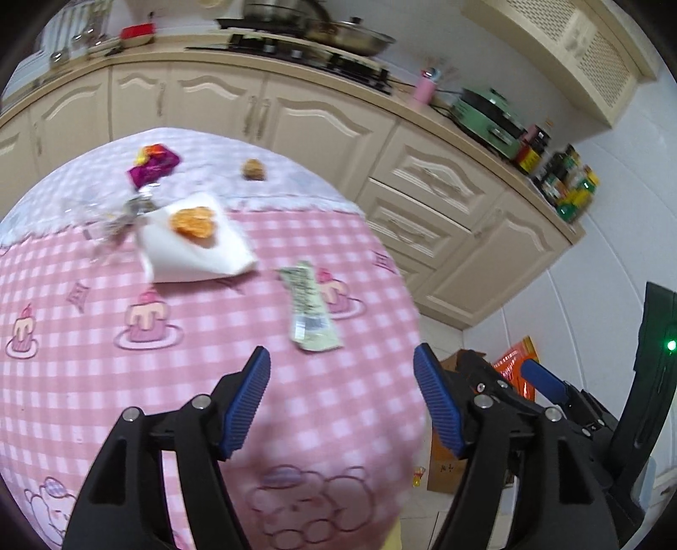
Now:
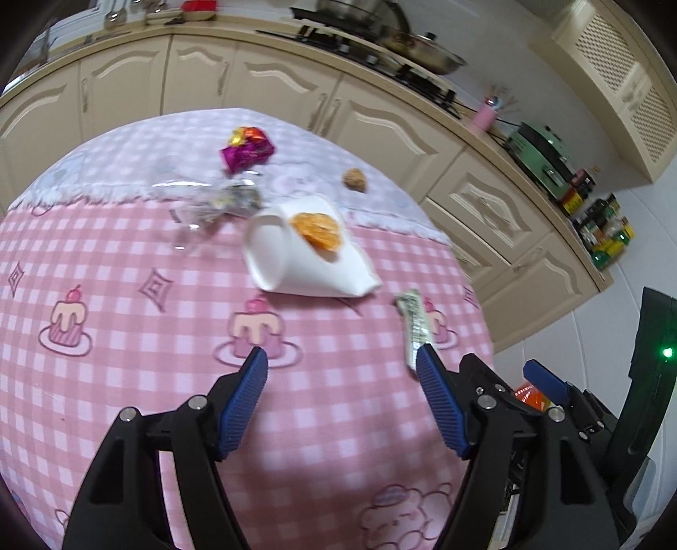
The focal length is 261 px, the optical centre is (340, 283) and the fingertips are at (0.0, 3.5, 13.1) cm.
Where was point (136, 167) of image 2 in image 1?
[68, 200]
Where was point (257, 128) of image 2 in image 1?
[159, 144]
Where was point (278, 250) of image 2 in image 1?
[149, 245]
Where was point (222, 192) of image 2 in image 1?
[121, 207]
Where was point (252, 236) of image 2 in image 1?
[139, 238]
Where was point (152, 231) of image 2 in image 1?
[77, 251]
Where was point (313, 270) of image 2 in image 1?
[182, 257]
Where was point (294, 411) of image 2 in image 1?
[174, 386]
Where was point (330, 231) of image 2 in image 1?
[207, 220]
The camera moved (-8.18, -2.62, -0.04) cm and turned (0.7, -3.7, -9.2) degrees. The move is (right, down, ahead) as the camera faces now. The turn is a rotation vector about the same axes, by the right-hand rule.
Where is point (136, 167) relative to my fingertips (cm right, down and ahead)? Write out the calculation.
Same point in image 1: (68, 200)
Lens distortion: too large to triangulate
Estimated depth ≈ 18.5 cm
Right of the camera ≈ -20.9 cm
Down from the camera ≈ -11.9 cm
From the fingertips = (right, down, depth) - fingertips = (-20.9, -11.9, 18.5) - (0.0, 3.5, 13.1) = (-20.9, -15.4, 5.4) cm
Is that point where the fingertips would close? no
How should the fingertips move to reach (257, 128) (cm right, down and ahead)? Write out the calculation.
Same point in image 1: (159, 144)
Lens distortion: too large to triangulate
Estimated depth ≈ 23.5 cm
Right of the camera ≈ -9.0 cm
Down from the camera ≈ -16.7 cm
From the fingertips = (right, down, depth) - fingertips = (-9.0, -16.7, 23.5) - (0.0, 3.5, 13.1) = (-9.0, -20.2, 10.4) cm
Is that point where the fingertips would close? no
